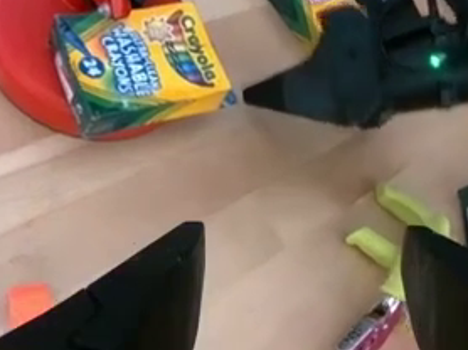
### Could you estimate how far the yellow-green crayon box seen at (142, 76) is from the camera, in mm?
About 344 mm.

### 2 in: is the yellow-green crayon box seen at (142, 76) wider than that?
Yes.

